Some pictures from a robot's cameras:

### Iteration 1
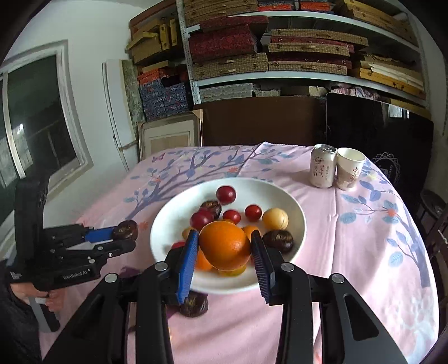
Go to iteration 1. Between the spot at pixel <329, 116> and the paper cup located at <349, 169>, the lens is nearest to the paper cup located at <349, 169>.
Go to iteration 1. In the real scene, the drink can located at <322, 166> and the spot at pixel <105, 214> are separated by 55 cm, point to point.

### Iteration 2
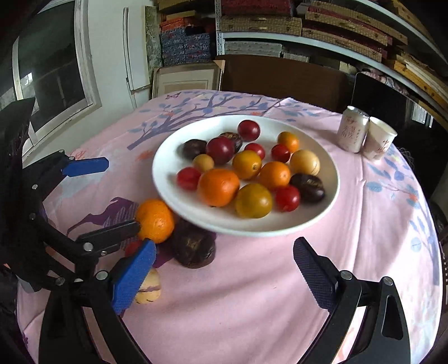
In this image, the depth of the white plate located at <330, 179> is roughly 20 cm.
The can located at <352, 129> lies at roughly 26 cm from the camera.
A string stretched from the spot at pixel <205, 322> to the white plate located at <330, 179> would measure 22 cm.
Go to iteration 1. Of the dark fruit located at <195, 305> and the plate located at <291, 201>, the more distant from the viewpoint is the plate.
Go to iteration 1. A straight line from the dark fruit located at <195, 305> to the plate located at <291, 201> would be 23 cm long.
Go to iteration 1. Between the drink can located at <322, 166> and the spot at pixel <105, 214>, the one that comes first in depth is the drink can located at <322, 166>.
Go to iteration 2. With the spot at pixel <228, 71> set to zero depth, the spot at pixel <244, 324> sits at -88 cm.
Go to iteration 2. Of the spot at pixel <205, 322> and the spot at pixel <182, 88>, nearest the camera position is the spot at pixel <205, 322>.
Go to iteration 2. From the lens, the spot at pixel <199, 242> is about 15 cm away.
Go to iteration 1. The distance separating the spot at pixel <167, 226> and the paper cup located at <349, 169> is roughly 39 cm.
